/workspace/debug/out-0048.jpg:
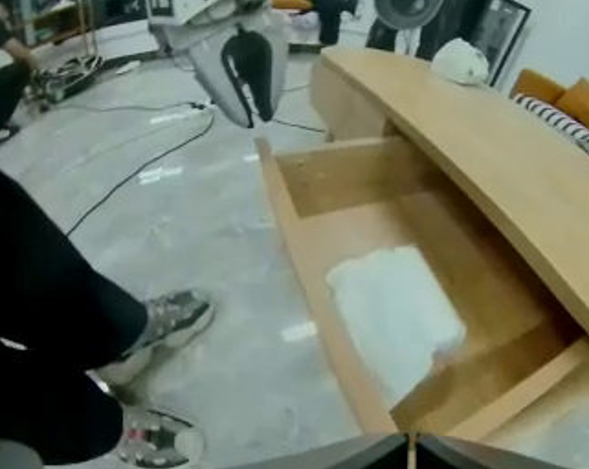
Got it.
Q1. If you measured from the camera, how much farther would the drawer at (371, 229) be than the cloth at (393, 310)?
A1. Roughly 14.1 cm

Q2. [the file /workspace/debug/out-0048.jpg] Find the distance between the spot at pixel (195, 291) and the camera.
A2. Roughly 64.9 cm

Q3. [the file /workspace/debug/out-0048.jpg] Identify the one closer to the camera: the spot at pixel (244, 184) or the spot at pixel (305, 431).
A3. The spot at pixel (305, 431)

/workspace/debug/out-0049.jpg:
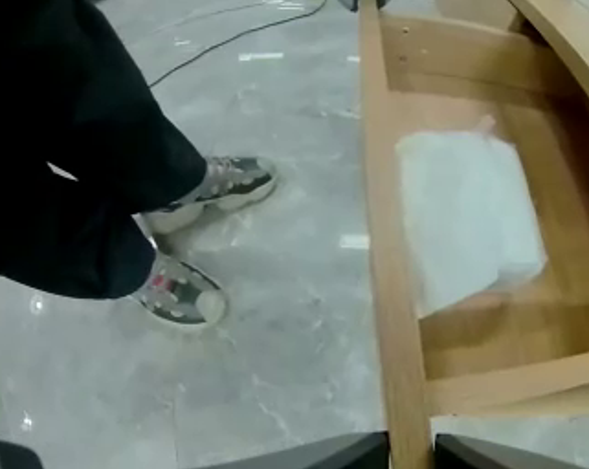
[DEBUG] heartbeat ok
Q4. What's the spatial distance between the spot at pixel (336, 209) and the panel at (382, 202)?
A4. Roughly 46.1 cm

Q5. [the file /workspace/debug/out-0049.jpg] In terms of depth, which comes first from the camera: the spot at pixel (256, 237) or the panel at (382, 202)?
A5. The panel at (382, 202)

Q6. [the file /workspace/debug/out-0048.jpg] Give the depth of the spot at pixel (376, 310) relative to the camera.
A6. Roughly 18.4 cm

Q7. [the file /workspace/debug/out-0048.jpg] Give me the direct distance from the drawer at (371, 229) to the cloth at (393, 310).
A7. Roughly 15.5 cm

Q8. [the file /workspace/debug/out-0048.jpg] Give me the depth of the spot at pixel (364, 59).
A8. Roughly 56.6 cm

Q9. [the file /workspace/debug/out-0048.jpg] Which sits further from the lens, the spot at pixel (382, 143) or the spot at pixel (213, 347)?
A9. The spot at pixel (213, 347)

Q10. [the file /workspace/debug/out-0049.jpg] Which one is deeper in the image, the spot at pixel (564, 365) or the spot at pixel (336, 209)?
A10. The spot at pixel (336, 209)

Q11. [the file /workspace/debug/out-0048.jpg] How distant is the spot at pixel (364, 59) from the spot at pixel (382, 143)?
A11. Roughly 34.7 cm

